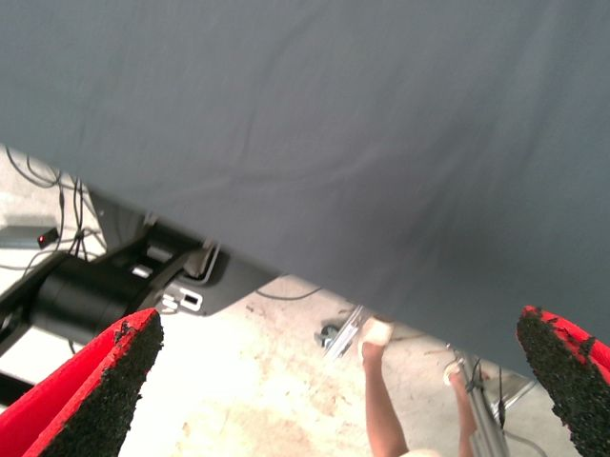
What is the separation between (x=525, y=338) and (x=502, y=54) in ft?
0.589

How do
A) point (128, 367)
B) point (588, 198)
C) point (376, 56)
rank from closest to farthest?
point (128, 367)
point (376, 56)
point (588, 198)

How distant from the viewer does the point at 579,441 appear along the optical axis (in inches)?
2.93

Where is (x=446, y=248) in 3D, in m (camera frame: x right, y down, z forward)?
(0.095, 0.018, 0.255)

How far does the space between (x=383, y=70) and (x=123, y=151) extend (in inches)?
6.86

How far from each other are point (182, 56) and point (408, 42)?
0.435ft

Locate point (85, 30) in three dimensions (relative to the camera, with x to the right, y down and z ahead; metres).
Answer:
(-0.133, -0.113, 0.213)

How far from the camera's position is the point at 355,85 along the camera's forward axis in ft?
0.716

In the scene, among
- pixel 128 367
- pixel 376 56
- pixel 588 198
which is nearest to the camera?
pixel 128 367

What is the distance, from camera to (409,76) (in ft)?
0.705

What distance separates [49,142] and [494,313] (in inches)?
13.21

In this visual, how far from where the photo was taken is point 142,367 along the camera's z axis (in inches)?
3.29

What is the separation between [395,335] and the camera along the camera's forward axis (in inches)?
42.40

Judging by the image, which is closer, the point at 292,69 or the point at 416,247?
the point at 292,69

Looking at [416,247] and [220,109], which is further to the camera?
[416,247]

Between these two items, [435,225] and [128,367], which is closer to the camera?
[128,367]

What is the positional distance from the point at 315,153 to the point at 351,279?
3.78 inches

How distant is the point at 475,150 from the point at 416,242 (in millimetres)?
71

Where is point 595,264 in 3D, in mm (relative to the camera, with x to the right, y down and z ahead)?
(201, 29, 255)

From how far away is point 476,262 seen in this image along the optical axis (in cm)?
25.8

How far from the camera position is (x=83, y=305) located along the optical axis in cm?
34.2

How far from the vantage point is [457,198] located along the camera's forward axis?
24.1 centimetres

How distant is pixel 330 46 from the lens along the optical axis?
0.211 meters
